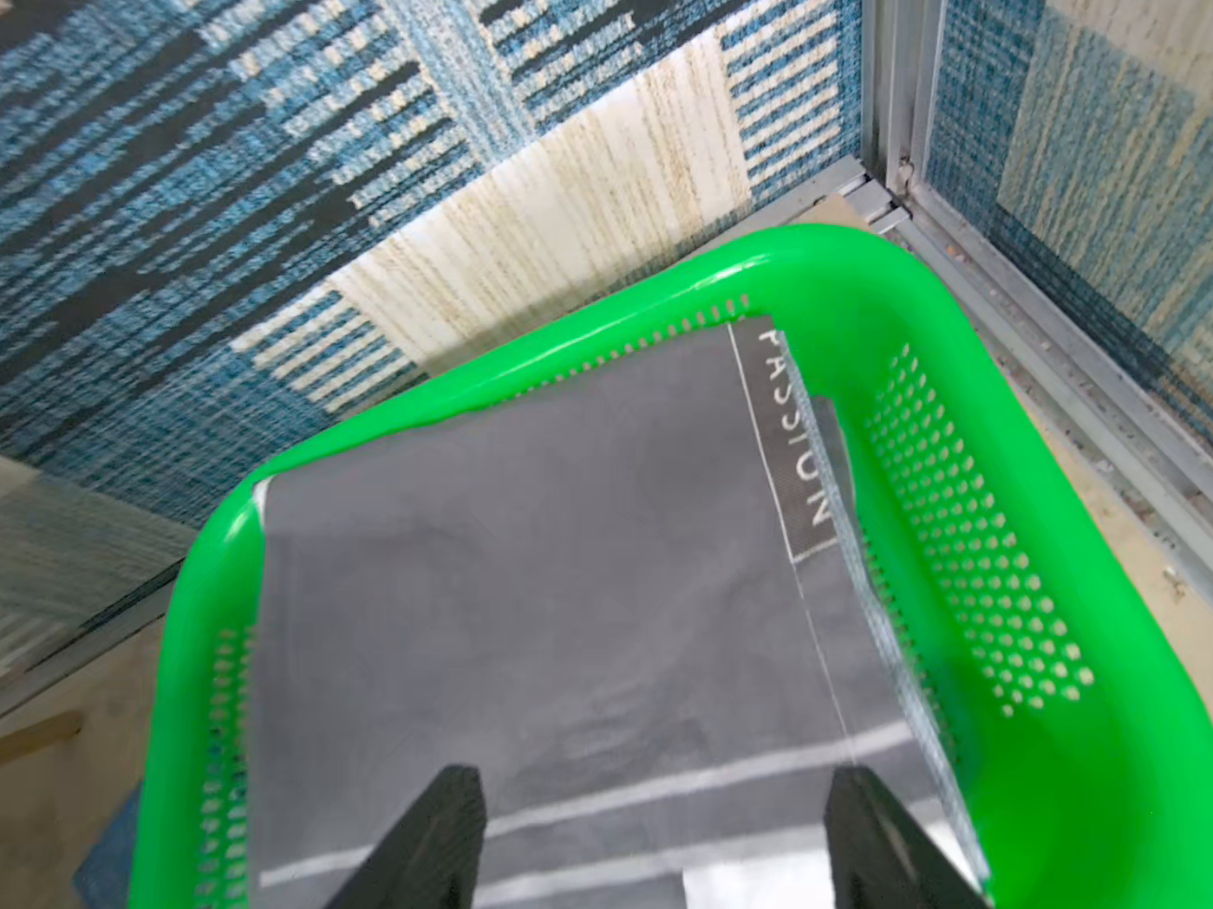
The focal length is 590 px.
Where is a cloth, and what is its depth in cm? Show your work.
Position in the image: (557, 600)
Edge pixels: (249, 796), (855, 586)
Apparent size = sqrt((855 - 249)**2 + (796 - 586)**2) = 641 px
True size ~ 25.8 cm
Depth = focal length * true size / apparent size = 590 * 25.8 / 641 = 23.7 cm
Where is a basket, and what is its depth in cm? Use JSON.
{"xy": [1083, 745], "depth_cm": 18.9}
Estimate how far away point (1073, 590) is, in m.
0.182
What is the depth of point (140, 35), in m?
0.231
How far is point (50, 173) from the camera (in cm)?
25.2
